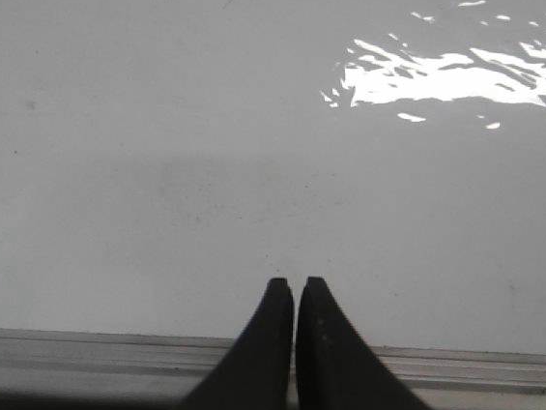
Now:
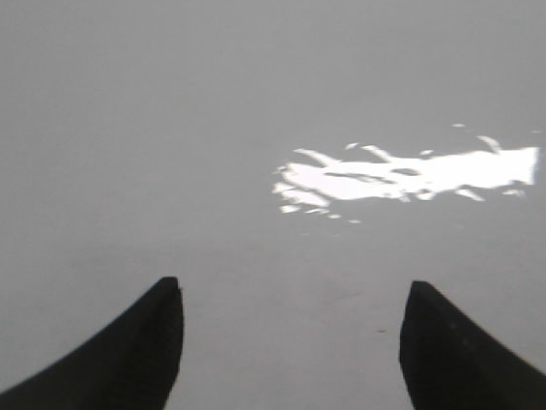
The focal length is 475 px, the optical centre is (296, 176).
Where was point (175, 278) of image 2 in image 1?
on the gripper
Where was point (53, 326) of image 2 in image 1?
[154, 2]
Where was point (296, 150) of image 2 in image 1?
out of view
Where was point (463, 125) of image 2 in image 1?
out of view
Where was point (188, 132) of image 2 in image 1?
out of view
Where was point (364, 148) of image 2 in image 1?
out of view
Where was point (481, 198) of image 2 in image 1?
out of view
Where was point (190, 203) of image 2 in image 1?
out of view
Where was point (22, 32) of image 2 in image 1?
out of view
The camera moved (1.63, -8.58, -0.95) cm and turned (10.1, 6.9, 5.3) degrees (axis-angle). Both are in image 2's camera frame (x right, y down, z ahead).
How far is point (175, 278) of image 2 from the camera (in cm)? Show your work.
Same point in image 1: it moves with the camera, so can't triangulate
Depth by eye ≈ 10.7 cm
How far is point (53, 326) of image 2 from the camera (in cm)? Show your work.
Same point in image 1: (154, 2)
Lens distortion: small
Without the rotation = (154, 2) rotated by (-10.1, -6.9, -5.3) degrees = (85, 103)
Disparity in y = 103 − 326 = -223 px
Pixels from centre = 103 − 176 = -73 px
Depth = (focal length × move down − pixels from centre × move ahead) ÷ disparity = (475 × (-8.58) − (-73) × (-0.95)) ÷ (-223) = (-4075.5 − 69.35) ÷ (-223) = -4144.85 ÷ (-223) = 18.6 cm
